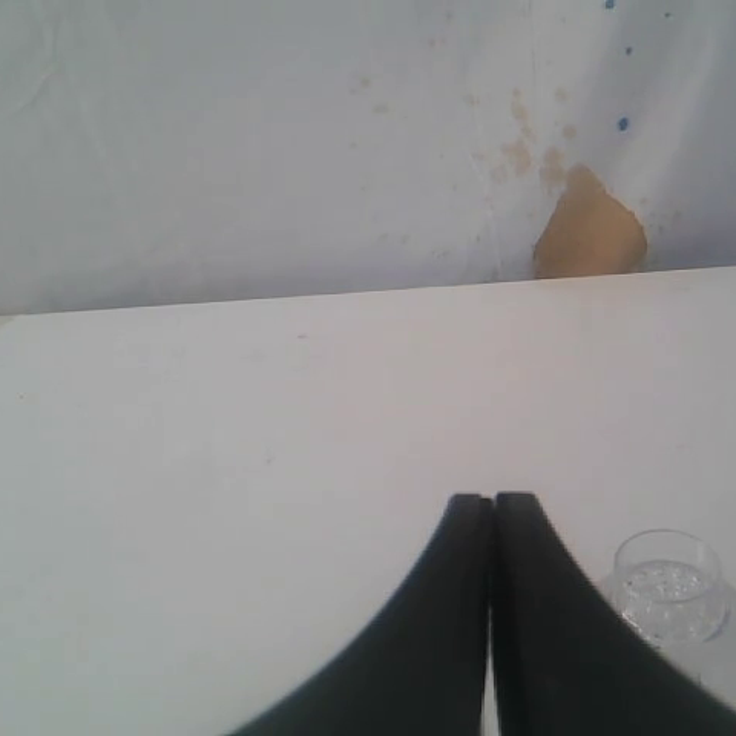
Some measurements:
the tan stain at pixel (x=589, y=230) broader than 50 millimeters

yes

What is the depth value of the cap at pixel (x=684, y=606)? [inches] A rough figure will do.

It's about 11 inches away.

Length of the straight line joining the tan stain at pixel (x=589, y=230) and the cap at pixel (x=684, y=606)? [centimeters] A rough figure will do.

I get 45 centimeters.

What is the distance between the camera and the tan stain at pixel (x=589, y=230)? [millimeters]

The depth is 694 millimeters.

